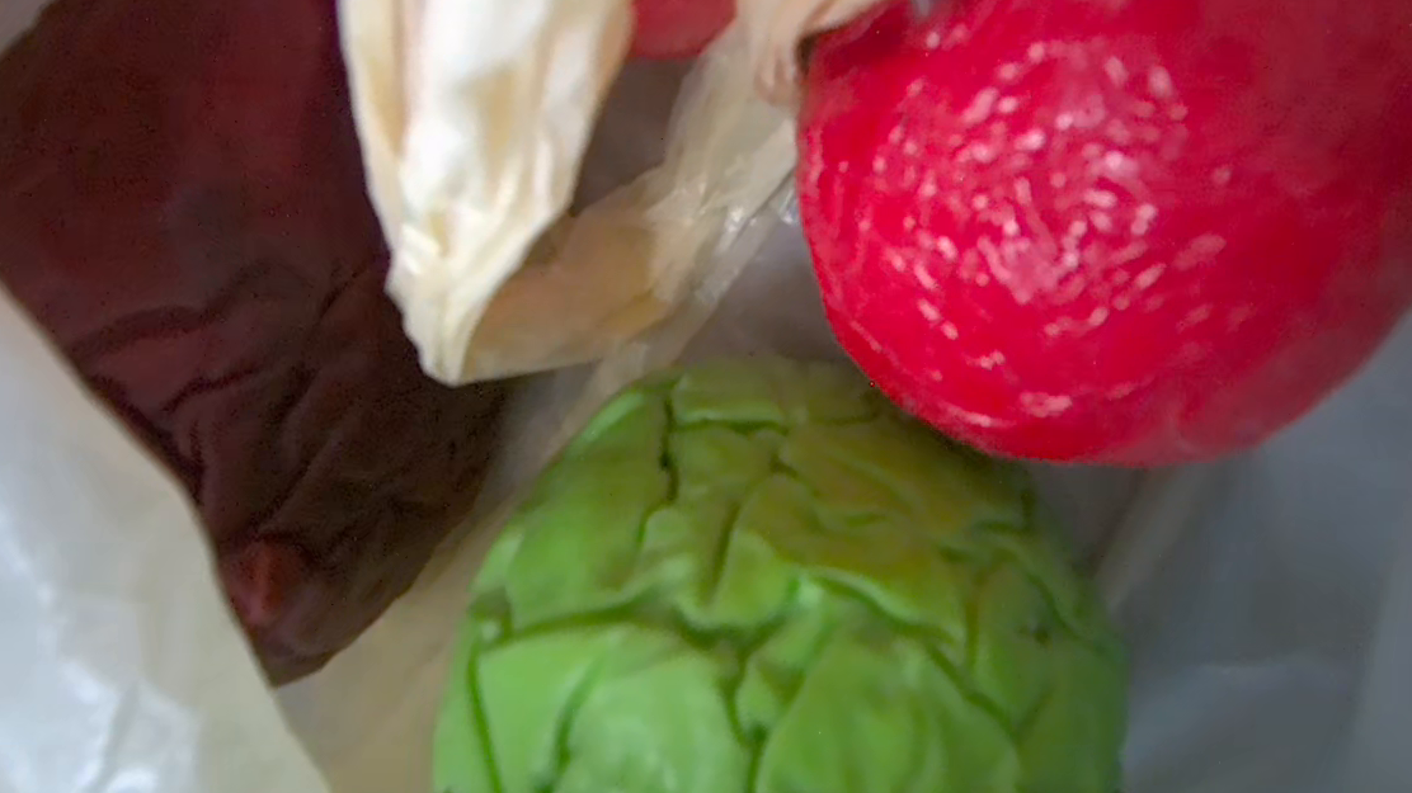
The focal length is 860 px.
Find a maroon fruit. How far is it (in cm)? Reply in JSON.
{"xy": [183, 254], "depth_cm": 8.8}
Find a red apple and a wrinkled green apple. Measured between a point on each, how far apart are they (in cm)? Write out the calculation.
Red apple: at (1133, 187), depth ≈ 6.3 cm
Wrinkled green apple: at (780, 689), depth ≈ 6.2 cm
Offset across the image ≈ 4.3 cm
Depth offset = 6.3 - 6.2 = 0.1 cm
Total distance = √(offset across the image² + depth offset²) = √(4.3² + 0.1²) = 4.3 cm
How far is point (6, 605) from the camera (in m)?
0.07
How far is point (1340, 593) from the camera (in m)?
0.11
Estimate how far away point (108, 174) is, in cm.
8.8
